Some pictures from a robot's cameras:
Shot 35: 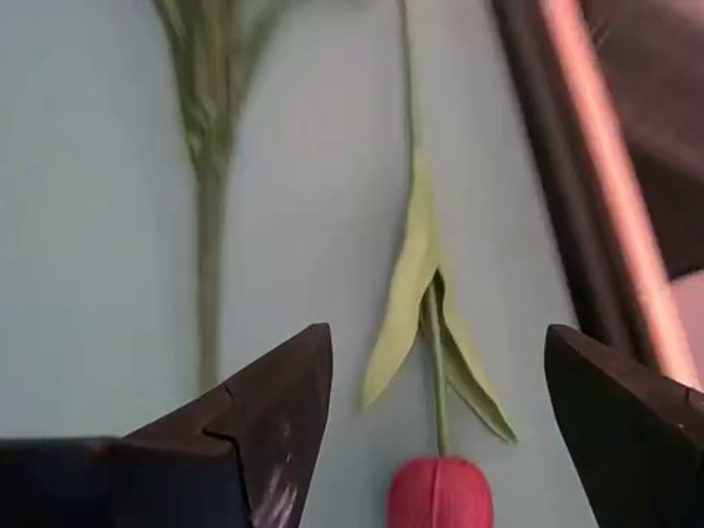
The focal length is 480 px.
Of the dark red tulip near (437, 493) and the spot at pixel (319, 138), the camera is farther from the spot at pixel (319, 138).
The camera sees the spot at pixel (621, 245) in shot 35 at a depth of 193 mm.
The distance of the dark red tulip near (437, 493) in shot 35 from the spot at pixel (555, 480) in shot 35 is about 60 mm.
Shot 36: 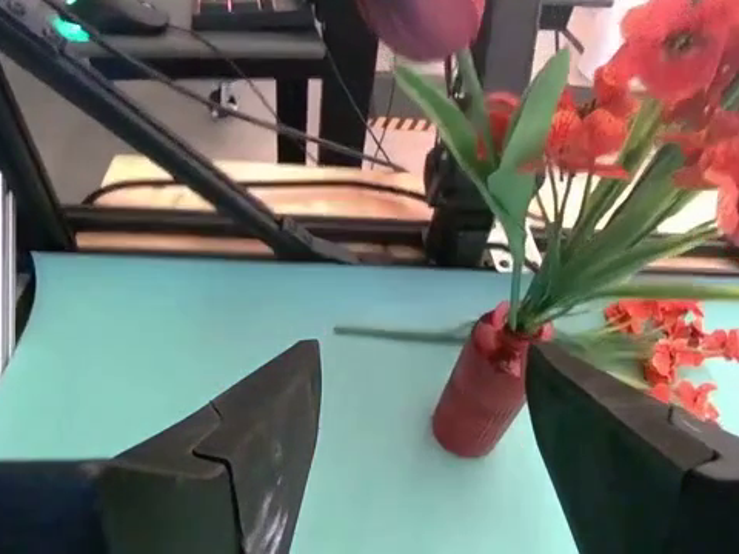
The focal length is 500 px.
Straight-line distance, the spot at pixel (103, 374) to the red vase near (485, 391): 279 mm.
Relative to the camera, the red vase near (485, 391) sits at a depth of 307 mm.
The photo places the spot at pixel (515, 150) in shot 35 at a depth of 215 mm.
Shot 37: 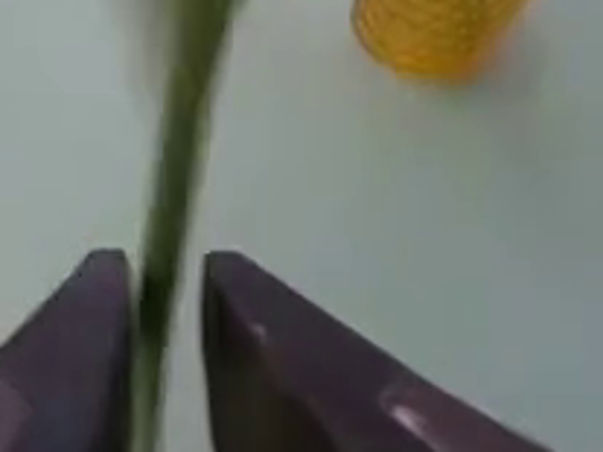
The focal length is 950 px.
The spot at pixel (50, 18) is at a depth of 397 mm.
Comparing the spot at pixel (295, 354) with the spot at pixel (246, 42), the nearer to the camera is the spot at pixel (295, 354).
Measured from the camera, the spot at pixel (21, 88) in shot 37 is 375 mm away.
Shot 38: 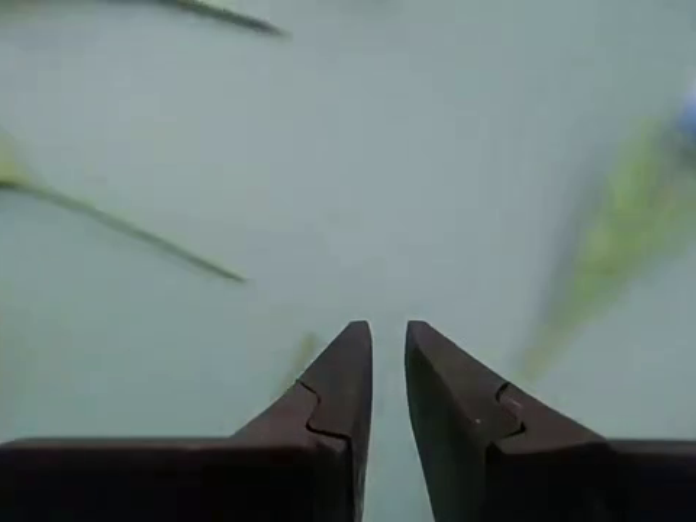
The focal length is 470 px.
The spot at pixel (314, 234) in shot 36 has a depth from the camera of 484 mm.
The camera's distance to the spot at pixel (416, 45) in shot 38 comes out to 284 mm.
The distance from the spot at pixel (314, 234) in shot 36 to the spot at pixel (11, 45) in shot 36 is 264 mm.
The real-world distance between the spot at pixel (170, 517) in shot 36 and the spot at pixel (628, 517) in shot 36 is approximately 60 mm.
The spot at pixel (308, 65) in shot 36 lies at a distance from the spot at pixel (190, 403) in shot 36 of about 484 mm.
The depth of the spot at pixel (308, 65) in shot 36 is 667 mm.
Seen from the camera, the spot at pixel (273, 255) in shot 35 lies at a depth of 194 mm.
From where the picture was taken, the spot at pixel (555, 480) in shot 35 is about 176 mm away.
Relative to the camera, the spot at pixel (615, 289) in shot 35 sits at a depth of 189 mm.
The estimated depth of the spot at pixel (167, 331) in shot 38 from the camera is 278 mm.
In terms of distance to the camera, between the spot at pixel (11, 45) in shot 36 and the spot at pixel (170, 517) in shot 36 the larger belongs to the spot at pixel (11, 45) in shot 36.
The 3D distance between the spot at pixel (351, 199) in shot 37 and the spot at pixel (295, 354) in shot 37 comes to 308 mm.
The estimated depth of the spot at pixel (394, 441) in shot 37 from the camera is 68 mm.
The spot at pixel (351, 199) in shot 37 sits 389 mm from the camera.
